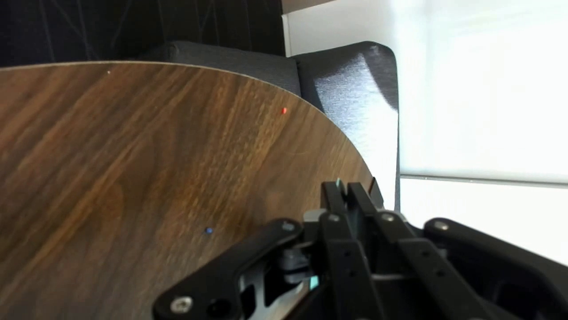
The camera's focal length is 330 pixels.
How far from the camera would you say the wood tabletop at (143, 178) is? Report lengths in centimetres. Close to 16.0 cm.
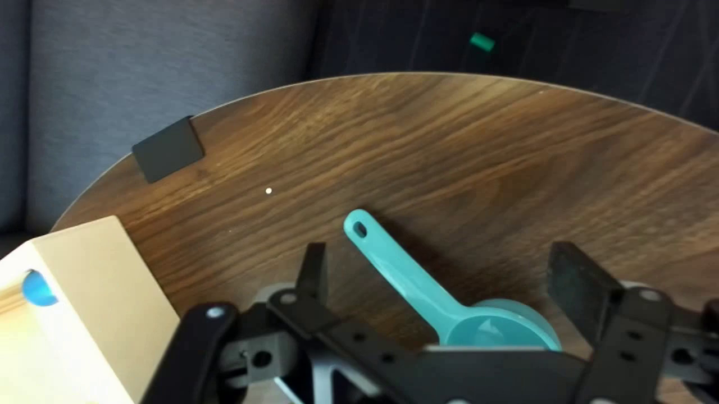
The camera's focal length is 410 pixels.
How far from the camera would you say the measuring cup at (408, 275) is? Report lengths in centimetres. Close to 22.2 cm.
